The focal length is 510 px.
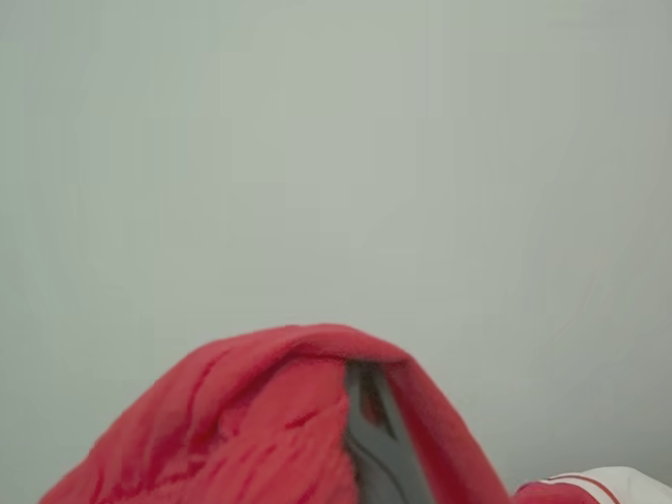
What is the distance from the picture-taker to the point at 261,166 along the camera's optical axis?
633mm

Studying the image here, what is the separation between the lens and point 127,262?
0.631m

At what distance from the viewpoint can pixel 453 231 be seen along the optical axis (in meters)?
0.653

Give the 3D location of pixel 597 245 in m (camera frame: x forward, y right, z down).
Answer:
(0.665, 0.351, -0.009)

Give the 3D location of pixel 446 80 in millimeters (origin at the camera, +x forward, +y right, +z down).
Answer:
(639, 134, -207)

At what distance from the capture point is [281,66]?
0.626 m

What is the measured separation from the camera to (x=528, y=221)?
0.658 metres

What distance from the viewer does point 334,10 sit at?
0.624m

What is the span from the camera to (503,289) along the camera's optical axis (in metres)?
0.663

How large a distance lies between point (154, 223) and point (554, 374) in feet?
1.881

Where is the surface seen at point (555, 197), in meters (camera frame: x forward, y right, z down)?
(0.657, 0.286, -0.070)

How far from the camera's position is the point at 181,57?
2.026 feet

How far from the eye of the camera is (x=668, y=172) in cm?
66.2

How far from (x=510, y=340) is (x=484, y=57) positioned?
36.3cm

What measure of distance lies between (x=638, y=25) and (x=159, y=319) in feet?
2.325

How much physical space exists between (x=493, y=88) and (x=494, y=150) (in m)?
0.074

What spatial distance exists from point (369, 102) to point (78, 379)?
0.511m

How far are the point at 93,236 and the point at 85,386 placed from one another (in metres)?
0.196
